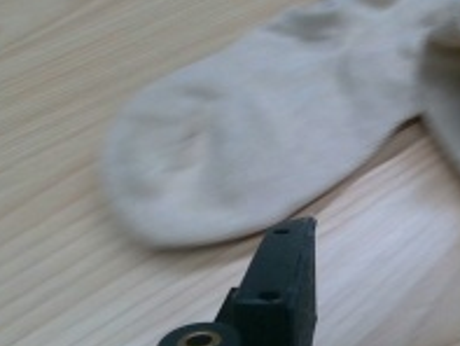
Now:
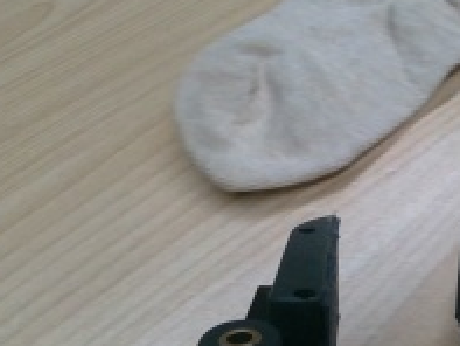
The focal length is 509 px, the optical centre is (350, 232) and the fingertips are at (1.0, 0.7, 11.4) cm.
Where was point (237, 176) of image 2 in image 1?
[162, 229]
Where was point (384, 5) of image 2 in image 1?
[338, 53]
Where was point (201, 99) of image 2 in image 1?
[133, 143]
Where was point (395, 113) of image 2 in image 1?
[337, 168]
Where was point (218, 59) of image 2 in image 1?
[157, 101]
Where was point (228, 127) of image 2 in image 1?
[158, 175]
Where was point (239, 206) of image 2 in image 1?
[161, 262]
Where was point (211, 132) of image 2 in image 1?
[138, 180]
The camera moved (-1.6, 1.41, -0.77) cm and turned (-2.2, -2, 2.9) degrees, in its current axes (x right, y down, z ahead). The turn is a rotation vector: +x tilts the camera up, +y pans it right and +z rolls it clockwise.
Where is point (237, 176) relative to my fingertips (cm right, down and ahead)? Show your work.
Same point in image 1: (162, 229)
Lens distortion: small
Corrected for the turn = (162, 229) rotated by (2.2, 2, -2.9) degrees = (181, 219)
Shift in x = 181 - 237 = -56 px
Pixels from centre = 181 - 350 = -169 px
Depth = (focal length * move right - pixels from centre * move ahead) / shift = (509 * (-1.6) - (-169) * (-0.77)) / (-56) = (-814.4 - 130.13) / (-56) = -944.53 / (-56) = 16.9 cm
Right of the camera = (x - centre x) * depth / focal length = (237 - 350) * 16.9 / 509 = -3.8 cm
Down from the camera = (y - centre y) * depth / focal length = (176 - 232) * 16.9 / 509 = -1.9 cm
From the fingertips = (right, down, depth) - fingertips = (-3.8, -1.9, 16.9) - (1.0, 0.7, 11.4) = (-4.8, -2.6, 5.5) cm
If I closed now, would that point be between the fingertips? no
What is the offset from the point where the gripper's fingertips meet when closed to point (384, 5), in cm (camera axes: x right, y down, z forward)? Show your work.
Same point in image 1: (338, 53)
Lens distortion: small
Corrected for the turn = (338, 53) rotated by (2.2, 2, -2.9) degrees = (346, 31)
Shift in x = 346 - 384 = -38 px
Pixels from centre = 346 - 350 = -4 px
Depth = (focal length * move right - pixels from centre * move ahead) / shift = (509 * (-1.6) - (-4) * (-0.77)) / (-38) = (-814.4 - 3.08) / (-38) = -817.48 / (-38) = 21.5 cm
Right of the camera = (x - centre x) * depth / focal length = (384 - 350) * 21.5 / 509 = 1.4 cm
Down from the camera = (y - centre y) * depth / focal length = (5 - 232) * 21.5 / 509 = -9.6 cm
From the fingertips = (right, down, depth) - fingertips = (1.4, -9.6, 21.5) - (1.0, 0.7, 11.4) = (0.4, -10.3, 10.1) cm
If I closed now, would that point be between the fingertips? no
